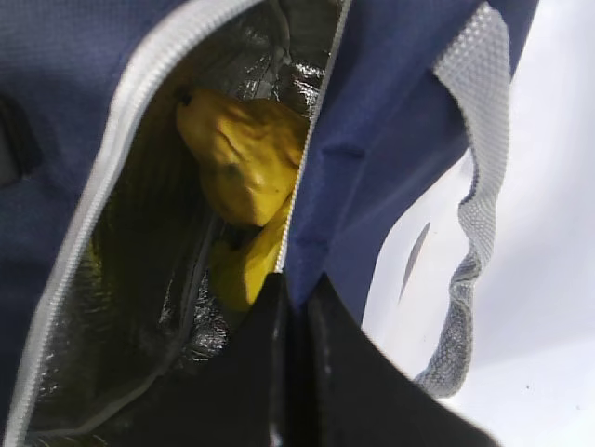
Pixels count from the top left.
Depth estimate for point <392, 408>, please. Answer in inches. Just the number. 2.5
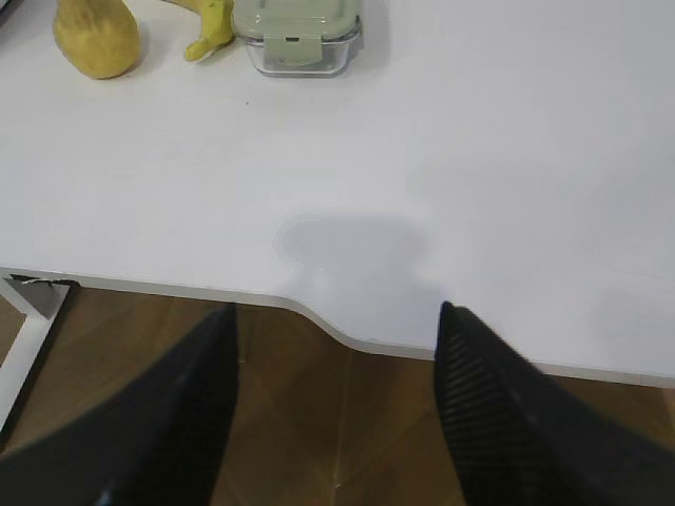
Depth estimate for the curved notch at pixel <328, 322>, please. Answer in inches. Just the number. 13.4
